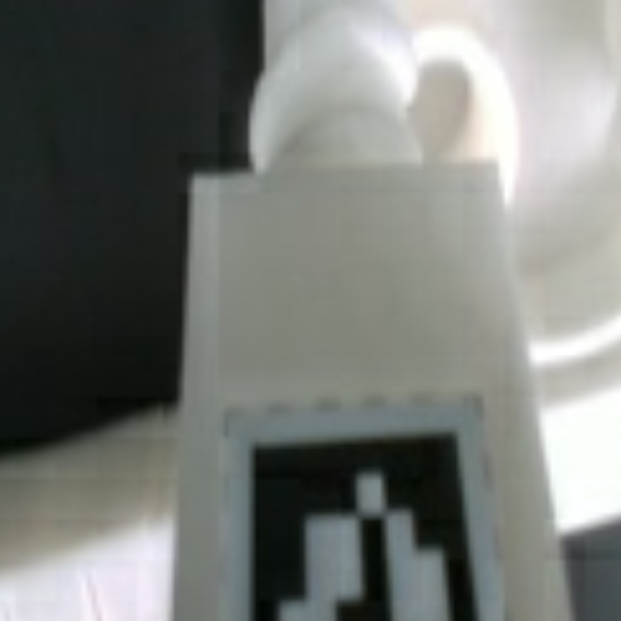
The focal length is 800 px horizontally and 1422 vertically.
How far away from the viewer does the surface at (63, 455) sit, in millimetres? 207 mm
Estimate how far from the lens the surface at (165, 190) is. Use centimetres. 19.5 cm
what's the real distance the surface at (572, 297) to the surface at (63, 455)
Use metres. 0.128 m
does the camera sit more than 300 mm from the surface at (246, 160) no
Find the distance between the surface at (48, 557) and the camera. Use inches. 7.2 in
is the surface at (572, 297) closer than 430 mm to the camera yes
